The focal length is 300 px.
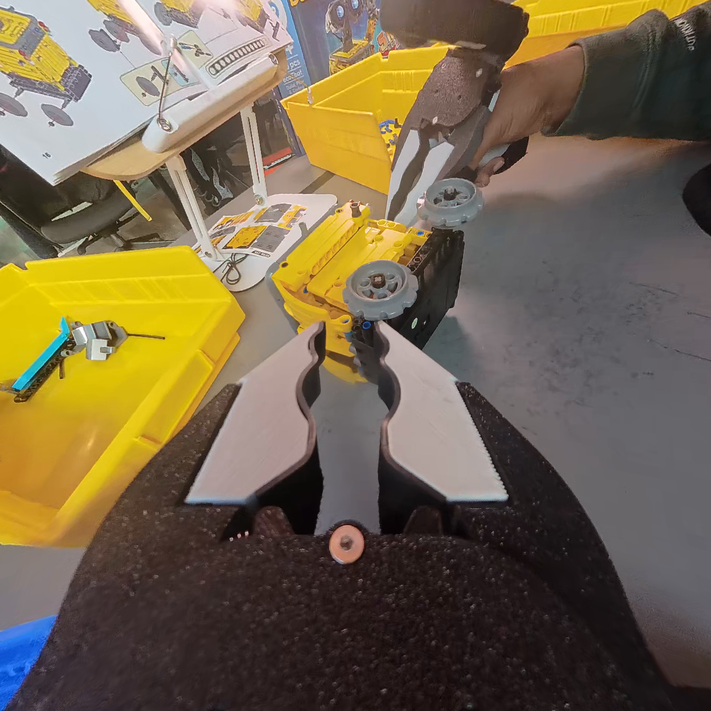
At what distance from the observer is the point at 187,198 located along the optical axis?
0.341 metres

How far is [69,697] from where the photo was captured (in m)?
0.038

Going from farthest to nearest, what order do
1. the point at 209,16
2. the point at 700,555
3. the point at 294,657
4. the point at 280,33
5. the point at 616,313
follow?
the point at 280,33 → the point at 209,16 → the point at 616,313 → the point at 700,555 → the point at 294,657

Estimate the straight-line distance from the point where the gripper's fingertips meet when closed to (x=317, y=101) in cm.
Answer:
58.0

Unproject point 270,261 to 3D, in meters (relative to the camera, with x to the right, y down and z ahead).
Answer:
(-0.111, -0.122, 0.389)

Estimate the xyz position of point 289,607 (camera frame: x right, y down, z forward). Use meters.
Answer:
(-0.010, 0.038, 0.045)

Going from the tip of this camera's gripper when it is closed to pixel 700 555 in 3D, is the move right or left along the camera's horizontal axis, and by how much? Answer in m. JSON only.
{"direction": "right", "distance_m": 0.160}

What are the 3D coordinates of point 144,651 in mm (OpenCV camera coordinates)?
(-29, 40, 41)

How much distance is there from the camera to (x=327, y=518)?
18.9 centimetres

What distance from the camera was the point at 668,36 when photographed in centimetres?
24.3

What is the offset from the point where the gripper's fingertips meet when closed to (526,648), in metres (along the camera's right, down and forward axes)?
(0.024, 0.055, -0.111)

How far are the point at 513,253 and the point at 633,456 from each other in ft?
0.650

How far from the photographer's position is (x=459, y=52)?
0.830 feet

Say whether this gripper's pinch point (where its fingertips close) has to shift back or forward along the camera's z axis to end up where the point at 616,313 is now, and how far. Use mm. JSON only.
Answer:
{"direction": "forward", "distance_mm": 71}

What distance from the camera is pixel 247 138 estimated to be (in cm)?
40.9

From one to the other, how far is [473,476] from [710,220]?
342 millimetres

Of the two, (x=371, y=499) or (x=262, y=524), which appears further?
(x=371, y=499)

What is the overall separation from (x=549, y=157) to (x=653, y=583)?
17.26 inches

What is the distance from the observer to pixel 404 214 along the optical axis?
12.11 inches

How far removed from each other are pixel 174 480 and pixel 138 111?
1.057 feet

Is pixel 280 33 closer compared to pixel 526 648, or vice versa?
pixel 526 648

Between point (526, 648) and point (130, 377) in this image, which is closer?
point (526, 648)

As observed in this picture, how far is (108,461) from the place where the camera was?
7.48 inches

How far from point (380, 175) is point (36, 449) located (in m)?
0.487

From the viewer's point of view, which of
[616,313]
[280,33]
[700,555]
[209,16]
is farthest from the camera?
[280,33]

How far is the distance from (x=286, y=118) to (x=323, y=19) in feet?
0.498

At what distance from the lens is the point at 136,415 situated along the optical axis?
209 mm
